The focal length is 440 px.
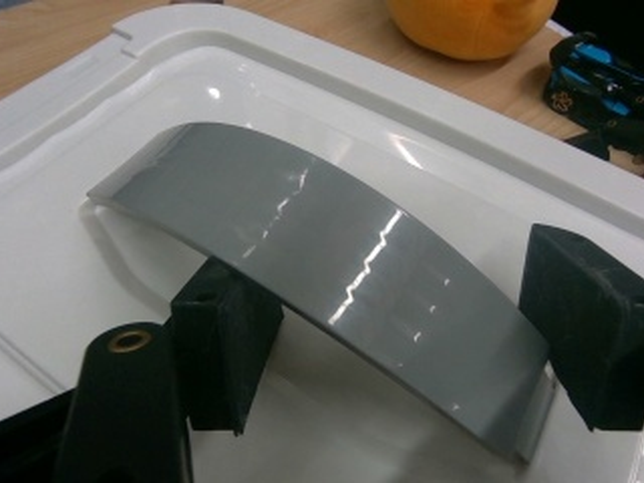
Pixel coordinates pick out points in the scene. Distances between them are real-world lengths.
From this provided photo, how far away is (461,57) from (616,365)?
0.34m

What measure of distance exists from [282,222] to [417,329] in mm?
36

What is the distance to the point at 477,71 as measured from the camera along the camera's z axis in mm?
360

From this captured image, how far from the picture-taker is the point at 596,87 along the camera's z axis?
31.2cm

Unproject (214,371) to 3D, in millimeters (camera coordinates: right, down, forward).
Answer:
(-18, 21, 74)

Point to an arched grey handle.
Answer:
[339, 272]

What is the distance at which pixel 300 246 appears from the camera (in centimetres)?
8.2

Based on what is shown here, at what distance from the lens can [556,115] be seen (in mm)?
330

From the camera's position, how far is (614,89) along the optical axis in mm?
308

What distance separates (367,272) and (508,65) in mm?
361

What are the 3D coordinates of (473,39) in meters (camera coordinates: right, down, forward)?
(0.118, -0.157, 0.327)

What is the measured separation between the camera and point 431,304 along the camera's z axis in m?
0.08

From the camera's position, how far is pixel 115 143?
0.627ft

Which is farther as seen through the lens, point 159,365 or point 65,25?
point 65,25

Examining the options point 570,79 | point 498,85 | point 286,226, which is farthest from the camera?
point 498,85

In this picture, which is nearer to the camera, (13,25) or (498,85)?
(498,85)

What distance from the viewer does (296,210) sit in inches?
3.37
